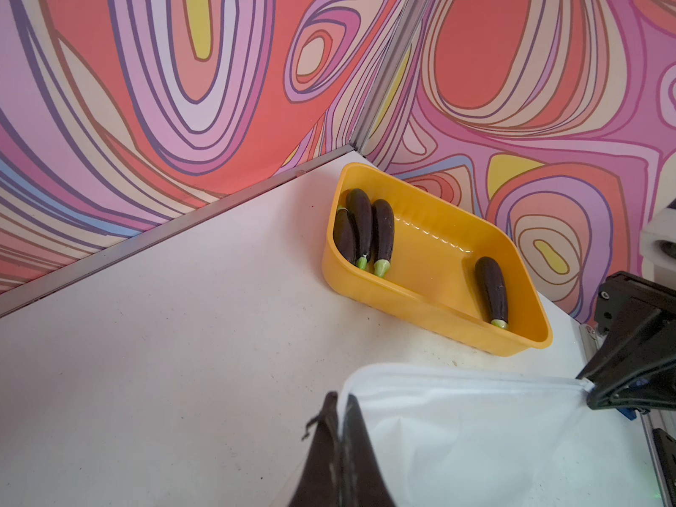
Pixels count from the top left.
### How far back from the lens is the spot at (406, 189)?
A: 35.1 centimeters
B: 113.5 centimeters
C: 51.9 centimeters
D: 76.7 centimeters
C

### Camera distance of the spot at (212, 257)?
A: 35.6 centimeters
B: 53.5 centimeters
A

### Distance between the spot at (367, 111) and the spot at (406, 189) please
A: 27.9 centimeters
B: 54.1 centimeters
A

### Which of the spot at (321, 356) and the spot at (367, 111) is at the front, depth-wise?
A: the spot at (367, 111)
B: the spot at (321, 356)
B

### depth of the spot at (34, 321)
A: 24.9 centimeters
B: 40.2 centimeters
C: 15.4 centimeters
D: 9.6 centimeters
A

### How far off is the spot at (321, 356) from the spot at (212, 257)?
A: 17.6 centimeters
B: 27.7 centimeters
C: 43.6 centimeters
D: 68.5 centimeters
A

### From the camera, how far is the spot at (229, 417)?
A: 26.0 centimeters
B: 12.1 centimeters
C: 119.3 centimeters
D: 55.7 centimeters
A

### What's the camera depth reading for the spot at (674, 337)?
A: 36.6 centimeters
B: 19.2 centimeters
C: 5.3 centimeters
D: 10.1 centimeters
B

